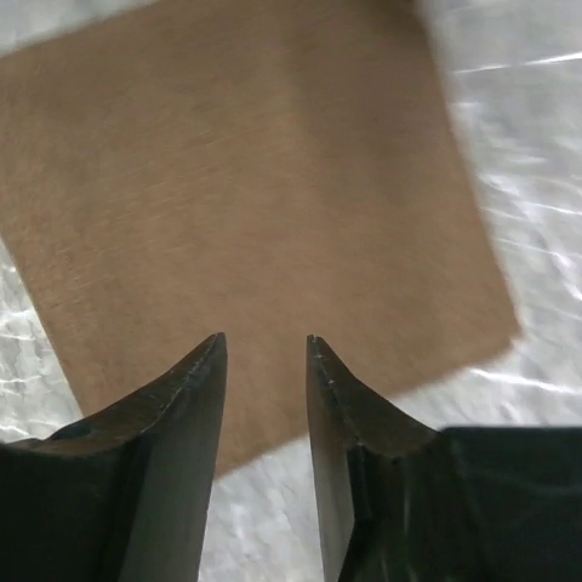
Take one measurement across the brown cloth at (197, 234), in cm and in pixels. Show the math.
Physical size ≈ 24.0 cm
Edges: (30, 292), (455, 145)
Size in pixels = √((455 - 30)² + (292 - 145)²) = 450 px
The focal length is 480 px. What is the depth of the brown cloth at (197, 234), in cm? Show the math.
Distance from the camera = focal length × physical size / size in pixels = 480 × 24.0 / 450 = 25.6 cm
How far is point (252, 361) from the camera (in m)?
0.267
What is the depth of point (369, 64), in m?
0.245
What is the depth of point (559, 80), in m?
0.267
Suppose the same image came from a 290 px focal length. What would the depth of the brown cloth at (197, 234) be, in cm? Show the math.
Distance from the camera = focal length × physical size / size in pixels = 290 × 24.0 / 450 = 15.5 cm
